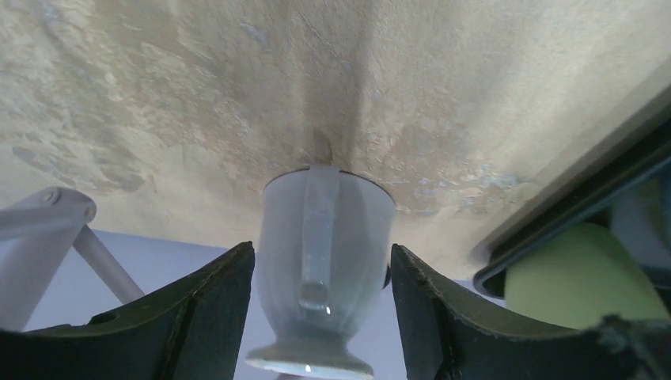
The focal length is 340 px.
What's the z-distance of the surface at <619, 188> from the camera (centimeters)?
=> roughly 13.9cm
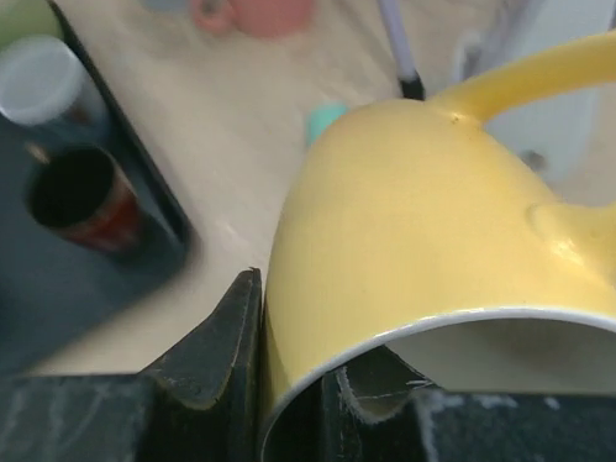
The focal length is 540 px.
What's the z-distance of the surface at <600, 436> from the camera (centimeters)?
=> roughly 3.4cm
